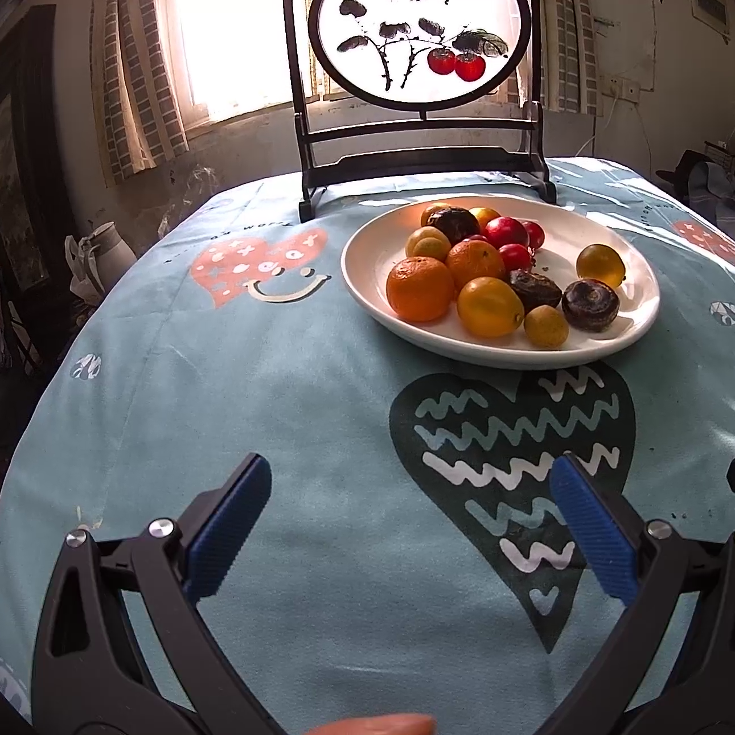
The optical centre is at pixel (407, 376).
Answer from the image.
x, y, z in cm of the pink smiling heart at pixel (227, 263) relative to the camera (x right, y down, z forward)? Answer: (-19.4, -9.8, 32.8)
